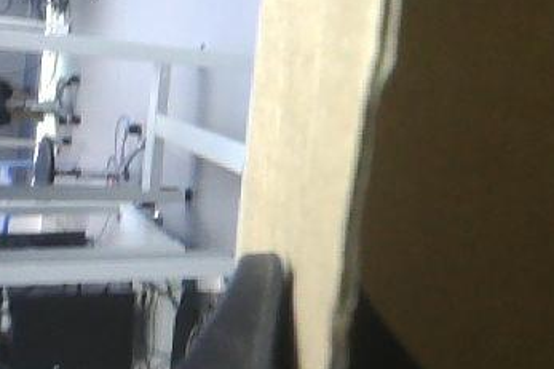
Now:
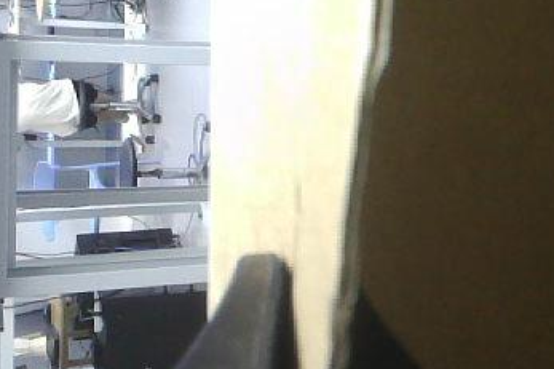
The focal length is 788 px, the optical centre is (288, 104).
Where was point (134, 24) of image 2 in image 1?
[56, 24]
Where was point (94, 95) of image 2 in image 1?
[9, 92]
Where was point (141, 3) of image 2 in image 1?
[64, 3]
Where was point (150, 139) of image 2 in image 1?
[67, 140]
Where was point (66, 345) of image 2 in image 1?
out of view
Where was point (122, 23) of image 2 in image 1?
[43, 21]
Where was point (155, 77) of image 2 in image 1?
[76, 78]
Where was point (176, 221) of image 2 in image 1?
[91, 223]
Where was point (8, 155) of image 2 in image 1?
out of view
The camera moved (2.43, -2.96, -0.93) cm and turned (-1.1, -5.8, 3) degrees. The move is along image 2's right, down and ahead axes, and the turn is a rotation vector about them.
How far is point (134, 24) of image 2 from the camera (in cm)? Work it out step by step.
Same point in image 1: (56, 24)
Lens distortion: small
Without the rotation = (56, 24) rotated by (1.1, 5.8, -3) degrees = (136, 21)
Shift in y = 21 - 24 = -3 px, too small to triangulate
Depth by eye ≈ 534.2 cm
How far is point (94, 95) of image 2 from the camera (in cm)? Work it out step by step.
Same point in image 1: (9, 92)
Lens distortion: small
Without the rotation = (9, 92) rotated by (1.1, 5.8, -3) degrees = (95, 90)
Shift in y = 90 - 95 = -5 px, too small to triangulate
Depth by eye ≈ 508.2 cm
